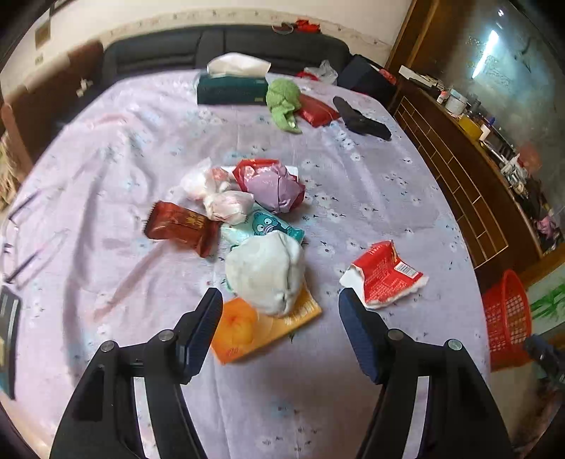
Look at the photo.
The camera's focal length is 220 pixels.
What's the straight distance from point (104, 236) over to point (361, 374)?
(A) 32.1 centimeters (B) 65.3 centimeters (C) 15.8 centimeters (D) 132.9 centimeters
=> A
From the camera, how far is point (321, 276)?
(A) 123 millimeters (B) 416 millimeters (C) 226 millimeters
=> C
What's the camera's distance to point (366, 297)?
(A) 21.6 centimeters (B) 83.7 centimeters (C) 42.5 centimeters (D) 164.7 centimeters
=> A
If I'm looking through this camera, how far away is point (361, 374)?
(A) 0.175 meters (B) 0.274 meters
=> A
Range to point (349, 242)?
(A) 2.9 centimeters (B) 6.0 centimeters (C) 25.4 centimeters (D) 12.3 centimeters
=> C
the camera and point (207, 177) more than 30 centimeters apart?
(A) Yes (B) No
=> B
